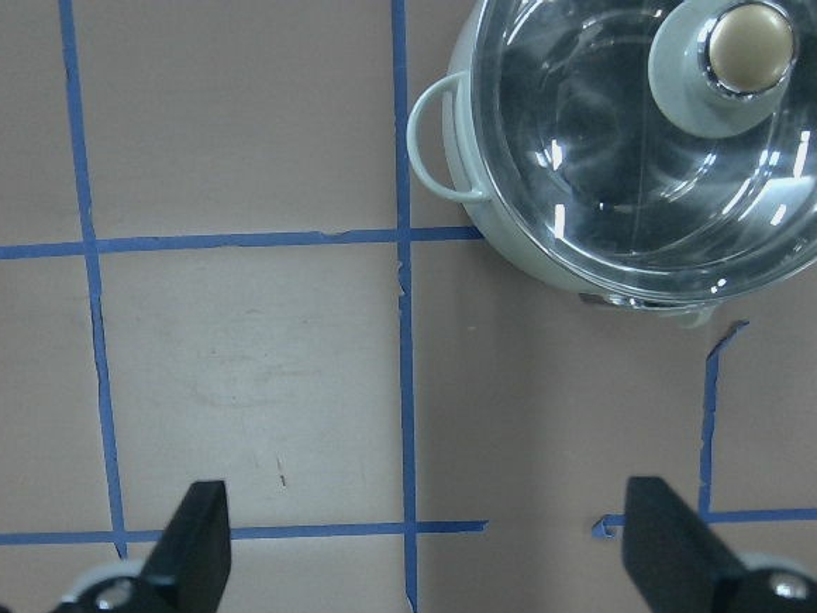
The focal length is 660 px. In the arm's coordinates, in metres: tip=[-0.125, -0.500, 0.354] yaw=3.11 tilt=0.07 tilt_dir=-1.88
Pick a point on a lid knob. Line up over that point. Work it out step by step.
Lid knob: at (752, 38)
Going straight down, the gripper lands at: (395, 322)
Gap right in the picture ≈ 0.157 m
Gap up in the picture ≈ 0.147 m
Picture right, in the arm's axes = (cos(yaw), sin(yaw)) = (cos(3.11), sin(3.11)) = (-1.000, 0.032)
Picture up, in the arm's axes = (-sin(yaw), cos(yaw)) = (-0.032, -1.000)
Move = gap right × picture right + gap up × picture up = 0.157 × (-1.000, 0.032) + 0.147 × (-0.032, -1.000) = (-0.162, -0.142) m
Goal = tip + move = (-0.125, -0.500) + (-0.162, -0.142) = (-0.287, -0.642) m
Distance to move = √((-0.162)² + (-0.142)²) = 0.215 m
Lined up to begin with (within 0.02 m)? 0.215 ≥ 0.02, so no
